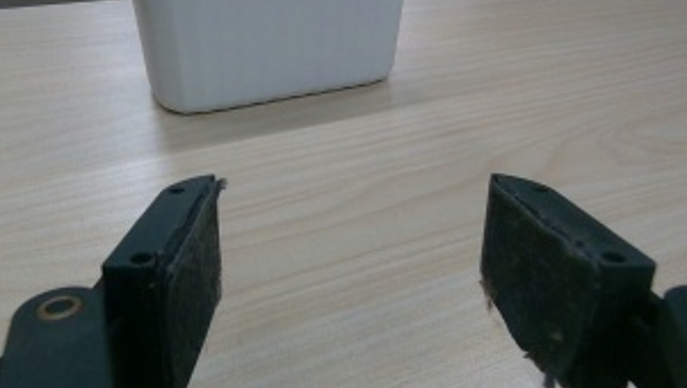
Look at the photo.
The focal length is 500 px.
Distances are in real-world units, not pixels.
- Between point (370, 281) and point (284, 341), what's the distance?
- approx 3.9 centimetres
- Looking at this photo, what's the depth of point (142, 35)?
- It's 24.0 centimetres away.
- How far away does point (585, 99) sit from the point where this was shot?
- About 32.3 centimetres from the camera.
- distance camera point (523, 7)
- 47.5 centimetres or so.
